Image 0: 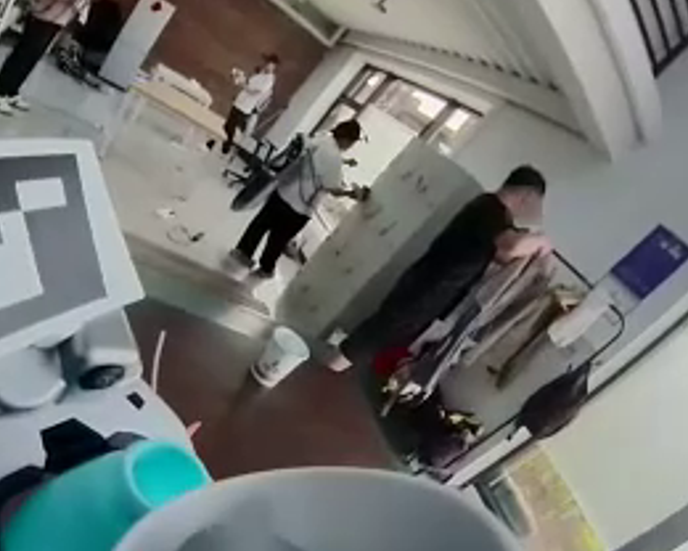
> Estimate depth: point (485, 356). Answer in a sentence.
In camera coordinates, point (485, 356) has a depth of 7.9 feet.
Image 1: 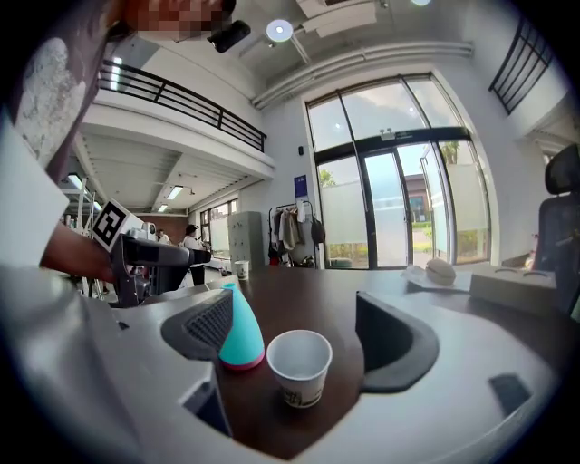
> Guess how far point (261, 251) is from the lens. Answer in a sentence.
The z-distance from the camera to point (261, 251) is 11.0 feet.
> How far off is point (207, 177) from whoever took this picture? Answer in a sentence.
Seen from the camera, point (207, 177) lies at a depth of 10.5 feet.
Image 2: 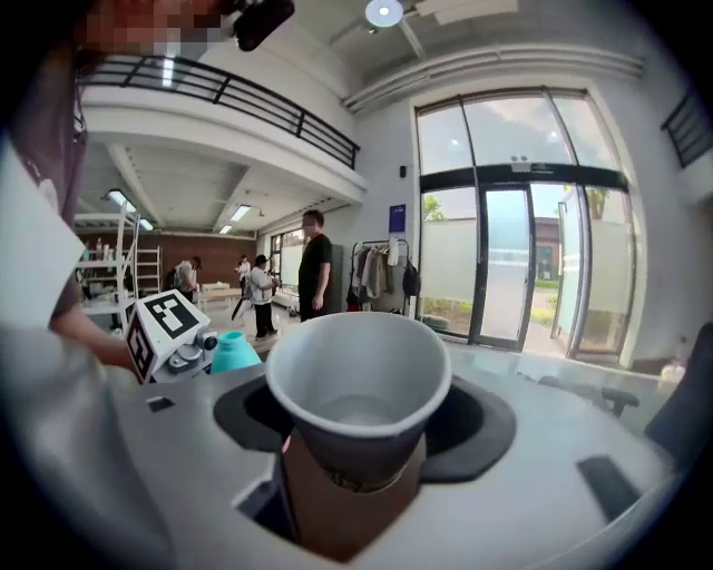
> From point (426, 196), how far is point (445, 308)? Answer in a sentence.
Point (426, 196) and point (445, 308) sit about 6.1 feet from each other.
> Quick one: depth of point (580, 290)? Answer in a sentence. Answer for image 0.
Point (580, 290) is at a depth of 7.2 feet.
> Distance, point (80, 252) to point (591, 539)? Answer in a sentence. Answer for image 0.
Measured in 3D, the distance from point (80, 252) to point (591, 539) is 9.0 feet.
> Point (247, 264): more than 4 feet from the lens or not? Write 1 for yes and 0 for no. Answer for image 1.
0
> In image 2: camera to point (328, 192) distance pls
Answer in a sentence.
Point (328, 192) appears at a camera distance of 8.4 feet.
